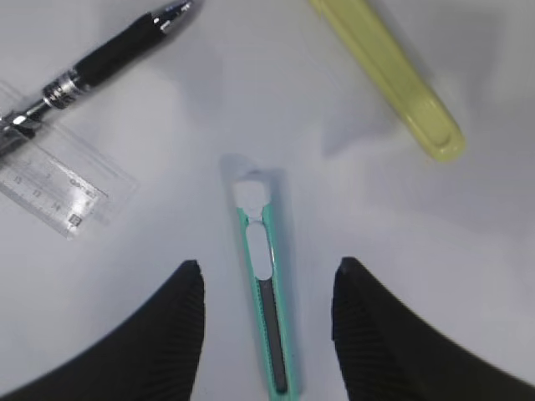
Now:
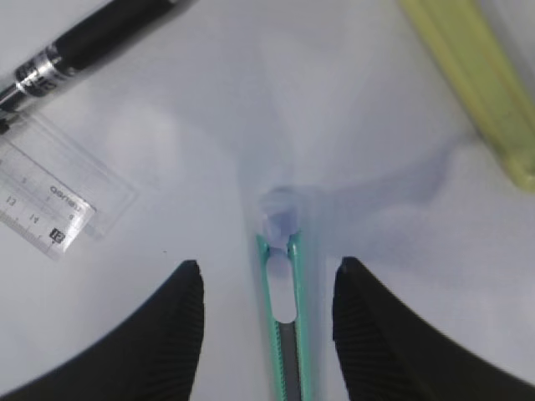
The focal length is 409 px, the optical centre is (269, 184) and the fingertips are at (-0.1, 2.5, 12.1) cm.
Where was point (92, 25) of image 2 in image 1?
[105, 51]
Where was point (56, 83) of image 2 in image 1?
[75, 97]
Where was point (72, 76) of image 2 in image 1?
[87, 91]
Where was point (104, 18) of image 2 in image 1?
[115, 45]
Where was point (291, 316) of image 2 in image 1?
[268, 273]
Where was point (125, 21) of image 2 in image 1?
[131, 46]
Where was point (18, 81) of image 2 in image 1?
[45, 96]
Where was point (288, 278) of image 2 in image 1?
[264, 240]
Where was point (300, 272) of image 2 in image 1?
[273, 235]
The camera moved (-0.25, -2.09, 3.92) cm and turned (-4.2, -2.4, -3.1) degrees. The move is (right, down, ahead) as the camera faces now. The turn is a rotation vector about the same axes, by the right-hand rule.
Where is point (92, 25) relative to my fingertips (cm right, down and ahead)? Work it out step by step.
In image 1: (105, 51)
Lens distortion: small
Without the rotation = (105, 51) rotated by (4.2, 2.4, 3.1) degrees = (129, 11)
Parallax in x = 129 - 92 = 37 px
Pixels from centre = 129 - 269 = -140 px
Depth = (focal length * move right - pixels from centre * move ahead) / parallax = (409 * (-0.25) - (-140) * 3.92) / 37 = (-102.25 - (-548.8)) / 37 = 446.55 / 37 = 12.1 cm
Right of the camera = (x - centre x) * depth / focal length = (92 - 269) * 12.1 / 409 = -5.2 cm
Down from the camera = (y - centre y) * depth / focal length = (25 - 184) * 12.1 / 409 = -4.7 cm
Offset = (right, down, depth) - fingertips = (-5.2, -4.7, 12.1) - (-0.1, 2.5, 12.1) = (-5.1, -7.2, 0.0) cm
Would closing now pinch that exact spot? no
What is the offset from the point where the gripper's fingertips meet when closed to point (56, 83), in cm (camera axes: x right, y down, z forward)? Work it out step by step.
In image 1: (75, 97)
Lens distortion: small
Without the rotation = (75, 97) rotated by (4.2, 2.4, 3.1) degrees = (98, 57)
Parallax in x = 98 - 56 = 42 px
Pixels from centre = 98 - 269 = -171 px
Depth = (focal length * move right - pixels from centre * move ahead) / parallax = (409 * (-0.25) - (-171) * 3.92) / 42 = (-102.25 - (-670.32)) / 42 = 568.07 / 42 = 13.5 cm
Right of the camera = (x - centre x) * depth / focal length = (56 - 269) * 13.5 / 409 = -7.0 cm
Down from the camera = (y - centre y) * depth / focal length = (83 - 184) * 13.5 / 409 = -3.3 cm
Offset = (right, down, depth) - fingertips = (-7.0, -3.3, 13.5) - (-0.1, 2.5, 12.1) = (-6.9, -5.8, 1.4) cm
Would closing now pinch that exact spot? no
